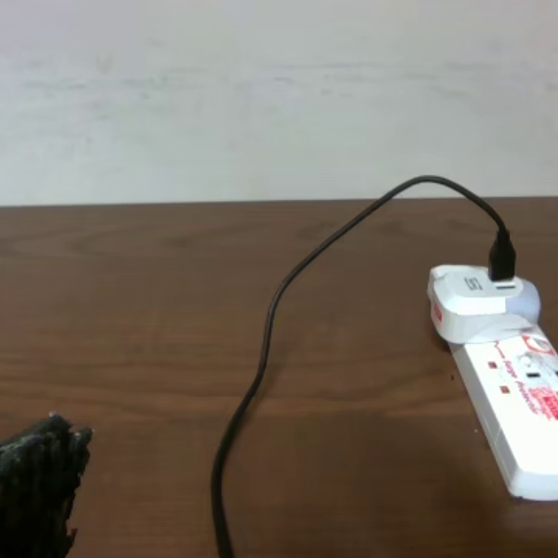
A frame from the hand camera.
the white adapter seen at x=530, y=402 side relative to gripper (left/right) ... right
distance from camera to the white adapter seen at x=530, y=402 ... 0.297 m
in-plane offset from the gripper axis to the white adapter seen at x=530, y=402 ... 0.127 m right; 0.120 m down
